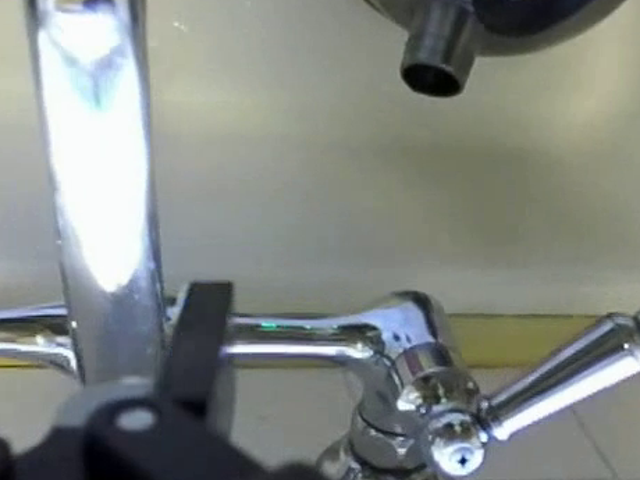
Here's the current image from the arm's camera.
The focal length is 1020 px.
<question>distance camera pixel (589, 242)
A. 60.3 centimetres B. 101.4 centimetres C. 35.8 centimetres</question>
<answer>A</answer>
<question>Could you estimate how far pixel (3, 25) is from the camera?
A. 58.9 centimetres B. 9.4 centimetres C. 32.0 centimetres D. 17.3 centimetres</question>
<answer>A</answer>
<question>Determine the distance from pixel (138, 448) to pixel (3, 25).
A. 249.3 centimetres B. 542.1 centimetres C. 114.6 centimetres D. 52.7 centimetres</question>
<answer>D</answer>
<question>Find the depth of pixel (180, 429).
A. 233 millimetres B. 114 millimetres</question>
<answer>B</answer>
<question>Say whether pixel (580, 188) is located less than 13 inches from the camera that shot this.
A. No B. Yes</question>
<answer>A</answer>
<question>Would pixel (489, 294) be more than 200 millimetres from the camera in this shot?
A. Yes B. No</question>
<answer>A</answer>
